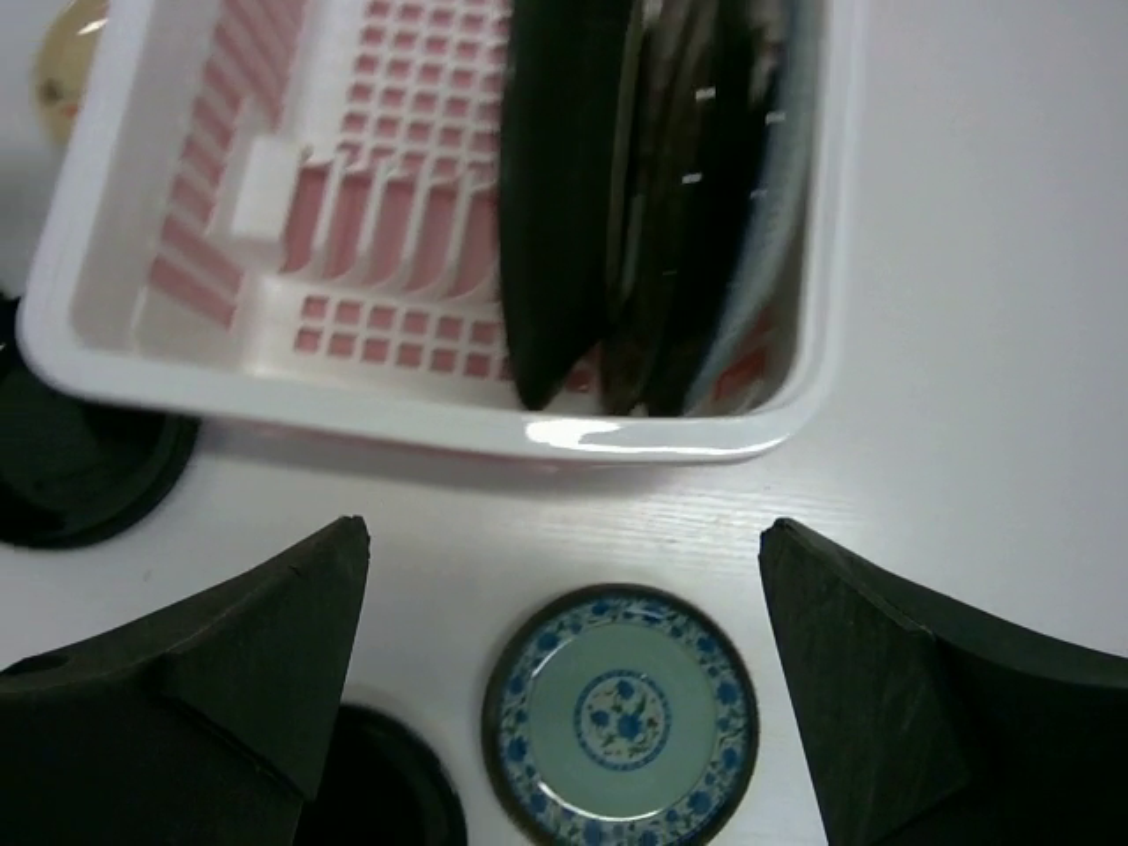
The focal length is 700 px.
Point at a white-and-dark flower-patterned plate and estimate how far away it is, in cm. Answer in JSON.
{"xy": [621, 727], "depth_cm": 38.5}
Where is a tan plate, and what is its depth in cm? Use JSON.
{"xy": [67, 48], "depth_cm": 42.4}
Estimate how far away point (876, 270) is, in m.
0.43
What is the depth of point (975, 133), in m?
0.46
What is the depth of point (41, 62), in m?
0.42
